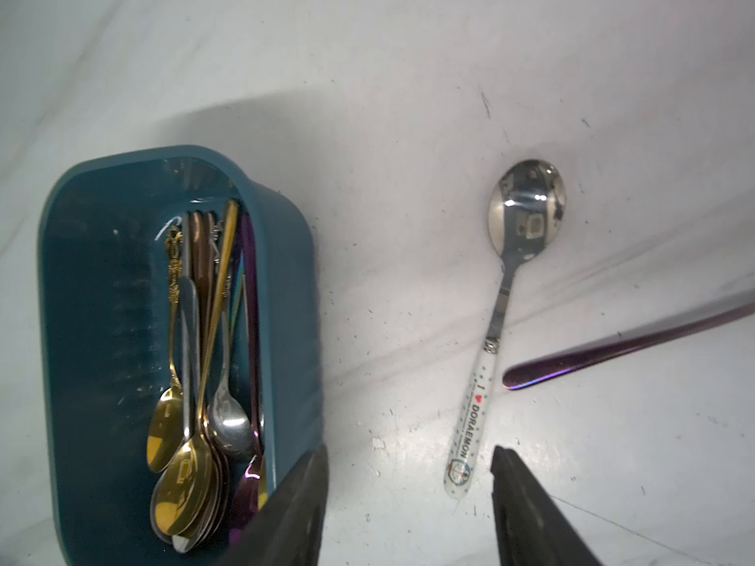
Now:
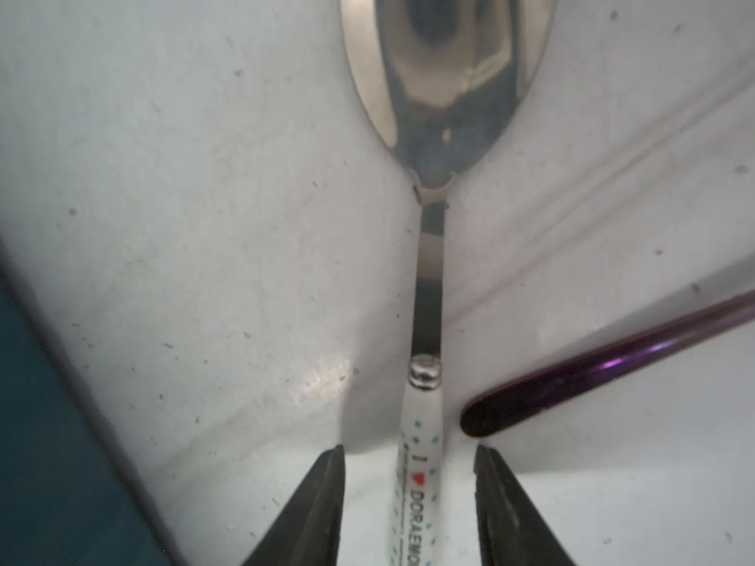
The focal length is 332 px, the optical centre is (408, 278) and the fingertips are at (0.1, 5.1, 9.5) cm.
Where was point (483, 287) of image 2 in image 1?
[523, 314]
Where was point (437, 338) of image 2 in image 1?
[498, 333]
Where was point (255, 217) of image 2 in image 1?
[431, 263]
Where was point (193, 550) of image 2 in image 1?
[332, 436]
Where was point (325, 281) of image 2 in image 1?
[454, 296]
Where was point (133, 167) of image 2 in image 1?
[388, 233]
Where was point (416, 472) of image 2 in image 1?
[477, 395]
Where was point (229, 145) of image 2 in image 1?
[430, 234]
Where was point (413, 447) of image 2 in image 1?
[479, 380]
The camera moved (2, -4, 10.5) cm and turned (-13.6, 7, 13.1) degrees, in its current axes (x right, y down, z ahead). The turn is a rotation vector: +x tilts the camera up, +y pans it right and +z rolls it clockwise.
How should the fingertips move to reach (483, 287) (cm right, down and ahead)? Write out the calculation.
Match in image 1: (523, 314)
Lens distortion: small, but non-square pixels can throw off triangulation
Estimated depth ≈ 8.0 cm
Right of the camera = (x − centre x) × depth ÷ focal length = (483 − 408) × 8.0 ÷ 332 = 1.8 cm
Down from the camera = (y − centre y) × depth ÷ focal length = (287 − 278) × 8.0 ÷ 332 = 0.2 cm
Offset = (right, down, depth) − fingertips = (1.8, 0.2, 8.0) − (0.1, 5.1, 9.5) = (1.7, -4.9, -1.5) cm
Would the fingertips close on that exact spot? no
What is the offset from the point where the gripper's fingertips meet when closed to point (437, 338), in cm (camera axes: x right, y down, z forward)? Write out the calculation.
Match in image 1: (498, 333)
Lens distortion: small
With the camera's turn undone = (498, 333) rotated by (13.6, -7, -13.1) degrees = (456, 237)
Parallax in y = 237 − 338 = -101 px
Pixels from centre = 237 − 278 = -41 px
Depth = (focal length × move down − pixels from centre × move ahead) ÷ parallax = (332 × (-4) − (-41) × 10.5) ÷ (-101) = (-1328 − (-430.5)) ÷ (-101) = -897.5 ÷ (-101) = 8.9 cm
Right of the camera = (x − centre x) × depth ÷ focal length = (437 − 408) × 8.9 ÷ 332 = 0.8 cm
Down from the camera = (y − centre y) × depth ÷ focal length = (338 − 278) × 8.9 ÷ 332 = 1.6 cm
Offset = (right, down, depth) − fingertips = (0.8, 1.6, 8.9) − (0.1, 5.1, 9.5) = (0.7, -3.5, -0.6) cm
Would the fingertips close on that exact spot? no
